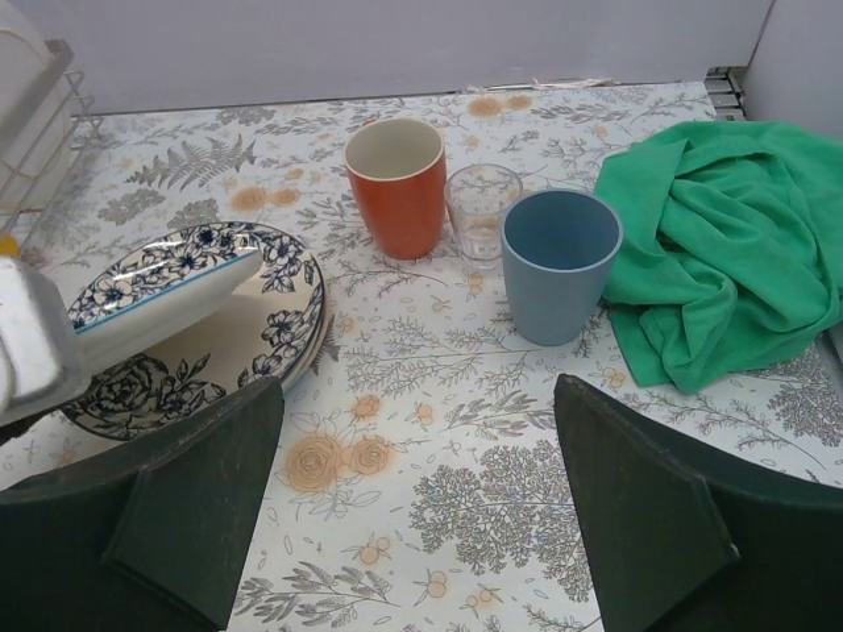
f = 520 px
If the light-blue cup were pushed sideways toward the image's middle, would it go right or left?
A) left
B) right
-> A
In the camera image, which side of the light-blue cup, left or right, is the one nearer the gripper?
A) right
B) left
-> B
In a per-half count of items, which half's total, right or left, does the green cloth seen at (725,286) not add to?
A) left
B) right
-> A
